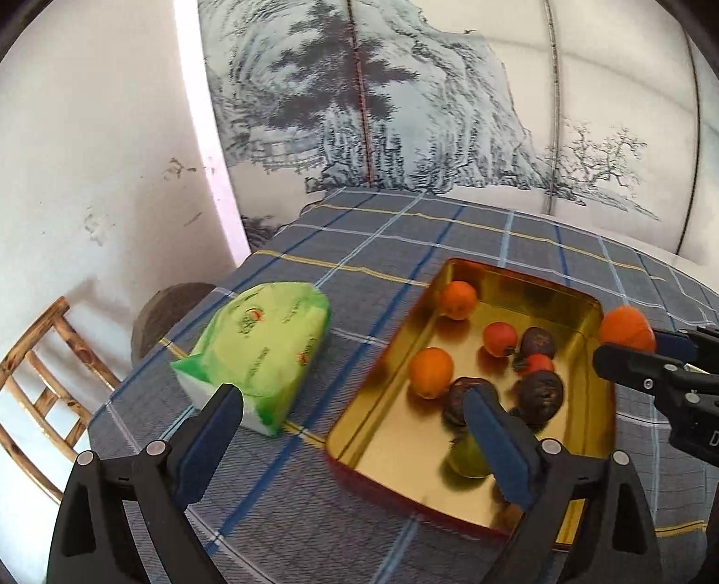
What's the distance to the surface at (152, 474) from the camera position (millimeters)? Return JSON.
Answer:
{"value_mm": 49}
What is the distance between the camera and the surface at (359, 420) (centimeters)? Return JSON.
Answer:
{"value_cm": 18.7}
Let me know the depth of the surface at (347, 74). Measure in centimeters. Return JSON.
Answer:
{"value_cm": 57.5}
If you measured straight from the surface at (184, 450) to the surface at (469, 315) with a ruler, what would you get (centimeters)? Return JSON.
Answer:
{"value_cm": 28.2}
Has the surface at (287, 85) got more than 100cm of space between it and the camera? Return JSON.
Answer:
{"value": false}
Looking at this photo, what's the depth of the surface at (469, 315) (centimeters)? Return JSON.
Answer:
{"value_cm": 28.8}
